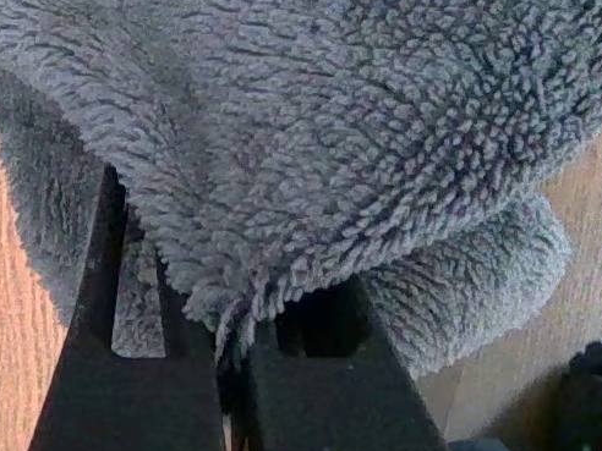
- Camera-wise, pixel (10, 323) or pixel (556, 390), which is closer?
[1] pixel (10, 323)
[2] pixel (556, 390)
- 1
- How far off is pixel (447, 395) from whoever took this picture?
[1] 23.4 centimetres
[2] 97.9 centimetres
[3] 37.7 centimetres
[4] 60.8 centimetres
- 4
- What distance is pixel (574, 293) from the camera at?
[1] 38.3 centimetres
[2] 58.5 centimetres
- 2
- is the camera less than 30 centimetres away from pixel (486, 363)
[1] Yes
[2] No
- 2
